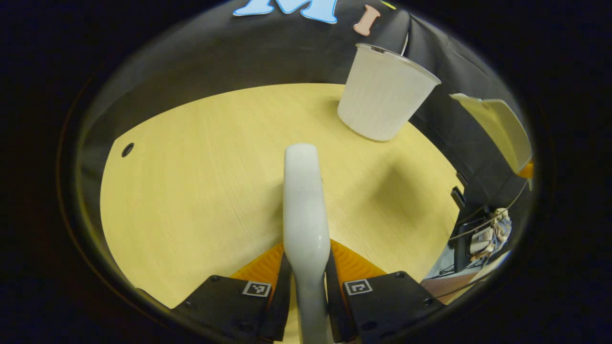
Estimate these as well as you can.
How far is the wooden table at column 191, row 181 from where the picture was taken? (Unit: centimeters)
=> ~21.4 cm
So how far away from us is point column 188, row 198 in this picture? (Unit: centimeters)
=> ~19.6 cm
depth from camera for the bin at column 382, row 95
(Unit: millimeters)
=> ~291 mm
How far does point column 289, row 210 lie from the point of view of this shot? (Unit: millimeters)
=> ~126 mm
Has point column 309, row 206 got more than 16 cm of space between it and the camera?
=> Nope
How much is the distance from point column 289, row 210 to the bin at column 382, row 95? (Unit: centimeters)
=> ~35.3 cm
